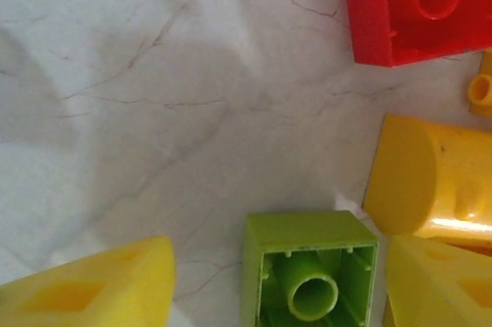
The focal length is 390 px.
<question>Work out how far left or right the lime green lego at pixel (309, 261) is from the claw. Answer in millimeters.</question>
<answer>8 right</answer>
